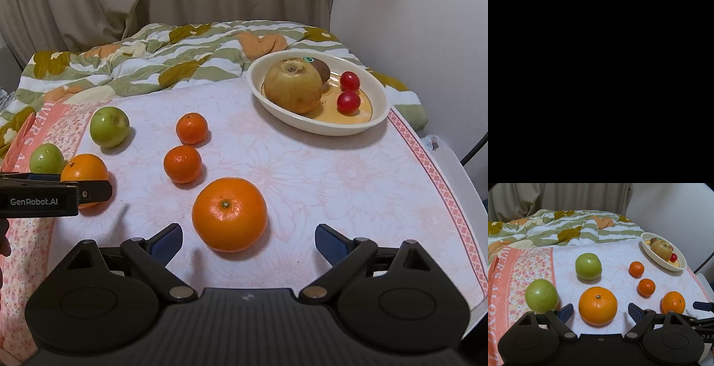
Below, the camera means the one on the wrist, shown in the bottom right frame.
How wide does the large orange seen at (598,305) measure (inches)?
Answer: I'd put it at 2 in.
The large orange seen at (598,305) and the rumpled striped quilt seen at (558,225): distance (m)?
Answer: Around 0.80 m, point to point.
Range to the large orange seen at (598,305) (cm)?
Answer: It's roughly 13 cm from the lens.
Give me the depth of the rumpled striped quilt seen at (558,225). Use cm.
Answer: About 69 cm from the camera.
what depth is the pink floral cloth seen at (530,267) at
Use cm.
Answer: Roughly 20 cm.
